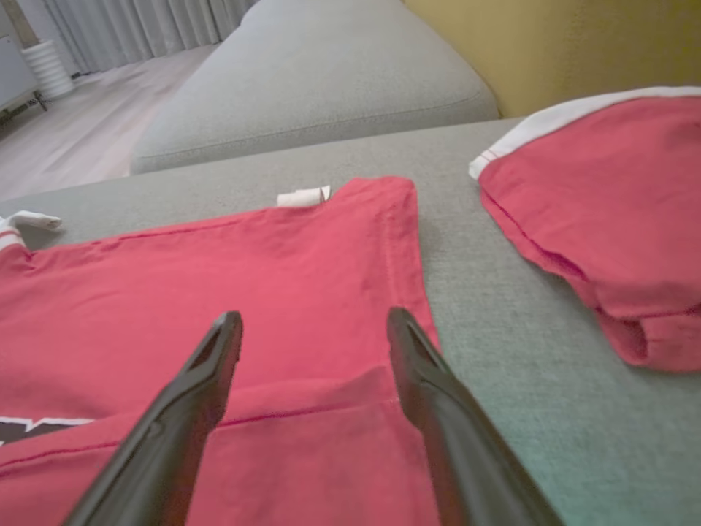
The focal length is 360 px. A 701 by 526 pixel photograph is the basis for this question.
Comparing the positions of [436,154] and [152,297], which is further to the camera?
[436,154]

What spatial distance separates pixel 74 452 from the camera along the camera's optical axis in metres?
0.113

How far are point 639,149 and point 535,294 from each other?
0.087 metres

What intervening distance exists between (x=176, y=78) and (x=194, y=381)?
2859 mm

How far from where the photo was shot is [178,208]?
0.267 meters

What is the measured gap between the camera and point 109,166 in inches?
55.07

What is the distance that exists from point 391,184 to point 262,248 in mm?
80

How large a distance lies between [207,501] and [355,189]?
0.169 m

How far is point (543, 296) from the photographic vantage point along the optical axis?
17.0cm

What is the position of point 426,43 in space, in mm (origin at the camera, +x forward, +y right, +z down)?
(645, 126, -367)

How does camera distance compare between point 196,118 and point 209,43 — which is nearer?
point 196,118

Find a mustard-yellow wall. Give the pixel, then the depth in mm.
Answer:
(572, 44), 422 mm

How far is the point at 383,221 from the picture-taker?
0.631 feet

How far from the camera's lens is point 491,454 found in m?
0.062

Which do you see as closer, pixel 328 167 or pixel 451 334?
pixel 451 334

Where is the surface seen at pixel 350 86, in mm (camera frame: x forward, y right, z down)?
(523, -1, -244)

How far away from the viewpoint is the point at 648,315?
0.138m

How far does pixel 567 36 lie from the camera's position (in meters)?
0.422

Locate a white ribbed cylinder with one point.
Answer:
[47,69]
